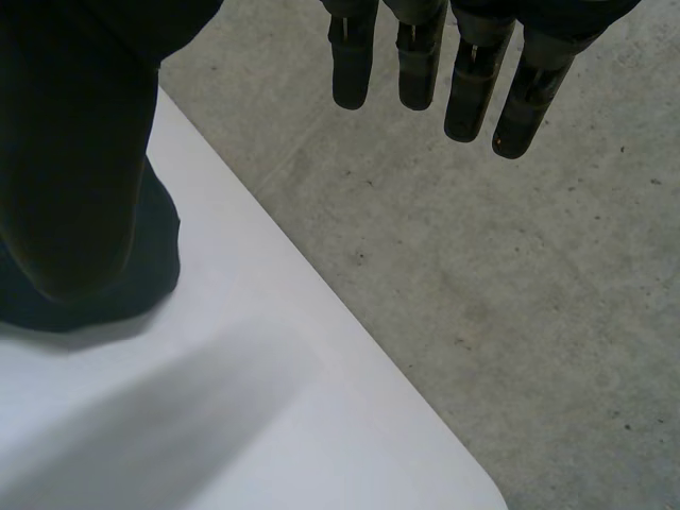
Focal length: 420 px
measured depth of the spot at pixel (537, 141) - 577 mm.
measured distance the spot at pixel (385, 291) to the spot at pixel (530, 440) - 316 mm.
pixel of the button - Not in frame.
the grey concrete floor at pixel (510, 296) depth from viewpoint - 616 mm.
